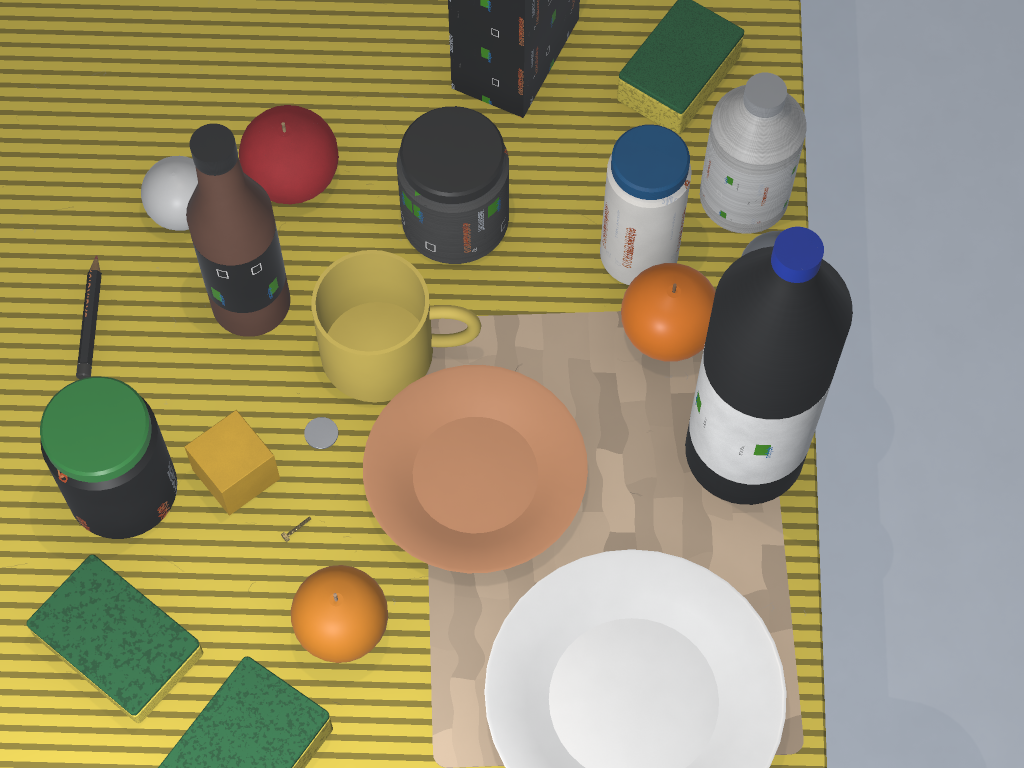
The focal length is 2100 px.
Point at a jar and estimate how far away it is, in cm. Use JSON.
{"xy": [644, 201], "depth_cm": 147.9}
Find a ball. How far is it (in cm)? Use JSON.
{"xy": [169, 191], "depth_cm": 156.9}
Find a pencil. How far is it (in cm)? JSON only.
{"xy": [89, 321], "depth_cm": 157.2}
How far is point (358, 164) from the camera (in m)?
1.641
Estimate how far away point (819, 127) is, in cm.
242.6
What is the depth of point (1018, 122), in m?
2.430
